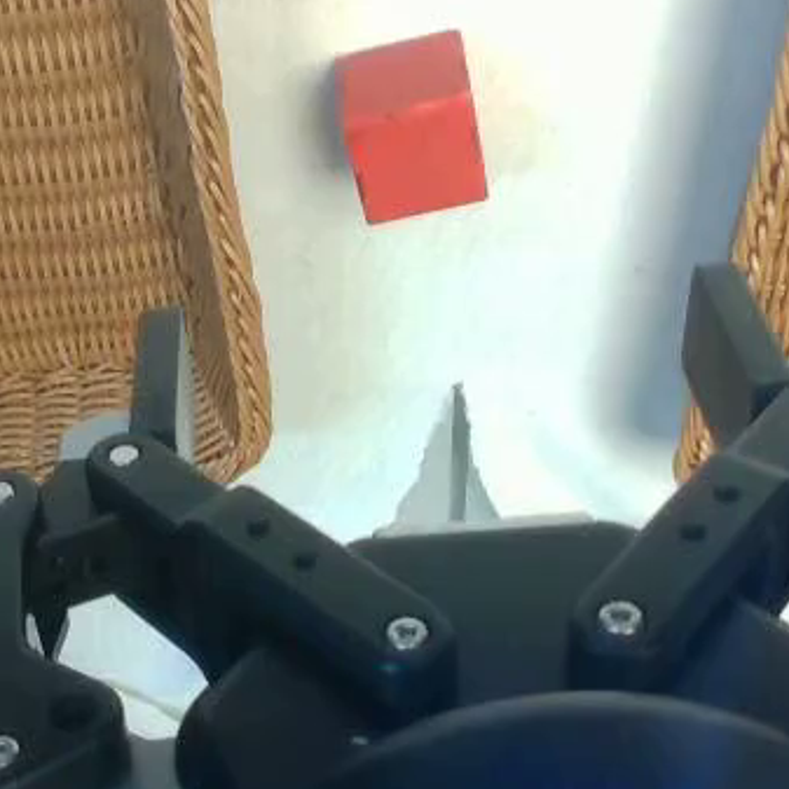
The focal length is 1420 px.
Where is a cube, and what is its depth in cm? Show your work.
Position in the image: (410, 127)
Opposite edges: (392, 46), (425, 214)
Span in the image = √((425 − 392)² + (214 − 46)²) = 171 px
True span ≈ 6.4 cm
Depth = focal length × true span / span in the image = 1420 × 6.4 / 171 = 53.1 cm
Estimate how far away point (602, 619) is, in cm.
13.3
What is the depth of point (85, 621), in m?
0.81
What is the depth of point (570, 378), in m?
0.67
